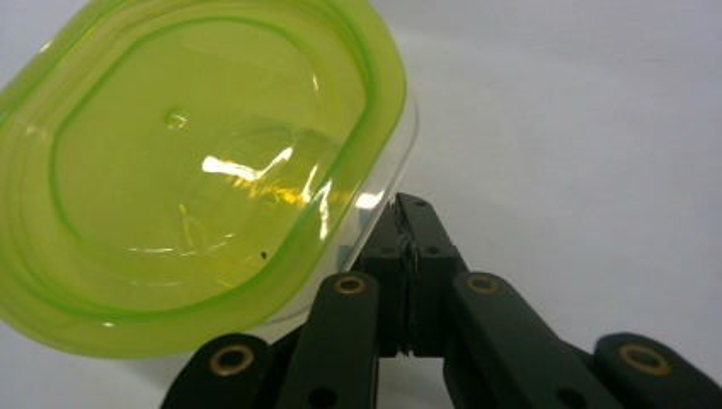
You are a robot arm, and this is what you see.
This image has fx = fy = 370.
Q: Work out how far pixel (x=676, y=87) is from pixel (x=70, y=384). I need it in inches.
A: 9.7
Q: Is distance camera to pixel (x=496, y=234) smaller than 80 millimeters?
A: no
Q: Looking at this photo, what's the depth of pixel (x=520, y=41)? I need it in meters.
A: 0.153
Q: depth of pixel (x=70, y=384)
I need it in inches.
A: 5.3
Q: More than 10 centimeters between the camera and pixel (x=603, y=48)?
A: yes
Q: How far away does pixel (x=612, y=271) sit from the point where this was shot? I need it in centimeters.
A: 11.8
